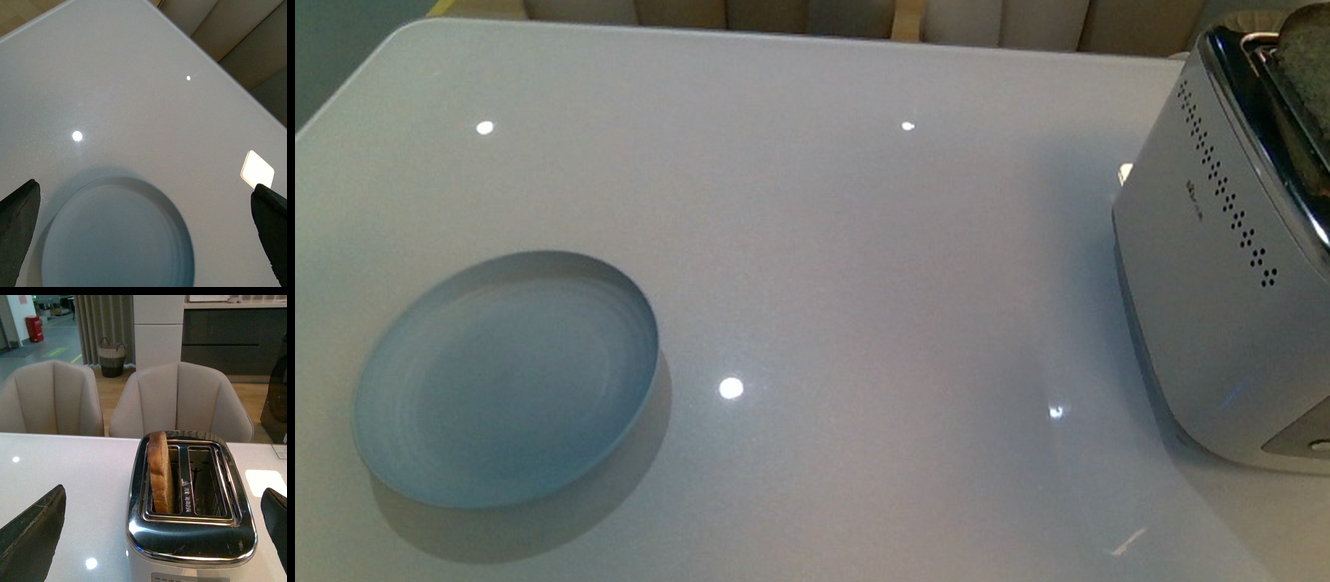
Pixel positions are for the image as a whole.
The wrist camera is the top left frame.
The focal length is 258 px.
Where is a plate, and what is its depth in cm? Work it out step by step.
Location: (119, 236)
Endpoints: (44, 231), (187, 231)
Apparent span = 187 - 44 = 143 px
Physical span ≈ 19.1 cm
Distance from the camera = focal length · physical span / apparent span = 258 · 19.1 / 143 = 34.5 cm
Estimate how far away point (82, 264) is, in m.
0.305
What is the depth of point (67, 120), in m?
0.385
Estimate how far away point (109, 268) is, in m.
0.314
